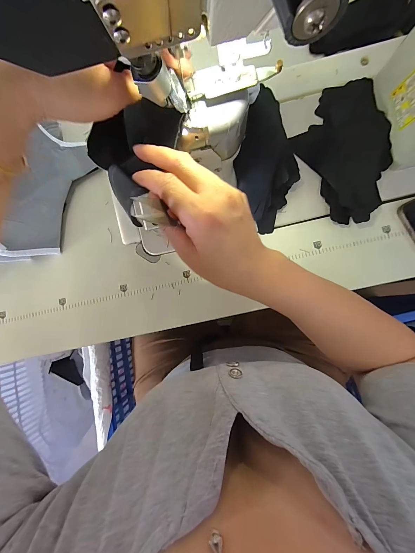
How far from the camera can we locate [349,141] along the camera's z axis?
0.342m

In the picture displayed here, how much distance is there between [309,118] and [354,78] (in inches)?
3.32

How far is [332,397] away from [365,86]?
0.410 meters

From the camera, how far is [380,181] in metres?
0.365

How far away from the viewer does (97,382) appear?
1.701 ft

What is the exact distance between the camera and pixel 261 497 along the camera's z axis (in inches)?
6.29

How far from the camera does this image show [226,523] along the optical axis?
0.496ft

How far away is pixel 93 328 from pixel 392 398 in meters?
0.378

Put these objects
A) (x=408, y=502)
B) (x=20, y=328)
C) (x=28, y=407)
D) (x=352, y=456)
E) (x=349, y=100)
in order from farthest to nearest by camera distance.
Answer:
(x=28, y=407) → (x=20, y=328) → (x=349, y=100) → (x=352, y=456) → (x=408, y=502)

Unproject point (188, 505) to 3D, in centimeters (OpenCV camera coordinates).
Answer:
(-1.2, 14.1, 15.4)

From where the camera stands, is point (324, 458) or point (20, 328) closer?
point (324, 458)

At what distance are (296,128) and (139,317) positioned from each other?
0.365 m

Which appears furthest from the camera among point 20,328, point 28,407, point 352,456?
point 28,407

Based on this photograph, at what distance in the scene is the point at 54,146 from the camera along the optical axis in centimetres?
38.0

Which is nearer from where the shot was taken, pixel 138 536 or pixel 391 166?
pixel 138 536

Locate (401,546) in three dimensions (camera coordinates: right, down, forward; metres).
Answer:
(0.103, 0.143, 0.132)

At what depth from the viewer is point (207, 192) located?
0.633ft

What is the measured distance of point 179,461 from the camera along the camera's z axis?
17.6 centimetres

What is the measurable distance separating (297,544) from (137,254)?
0.350m

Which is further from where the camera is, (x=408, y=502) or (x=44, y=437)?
(x=44, y=437)

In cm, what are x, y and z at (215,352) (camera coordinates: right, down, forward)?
(1.3, 13.2, 43.3)

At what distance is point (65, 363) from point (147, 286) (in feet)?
2.125

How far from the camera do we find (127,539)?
0.149m
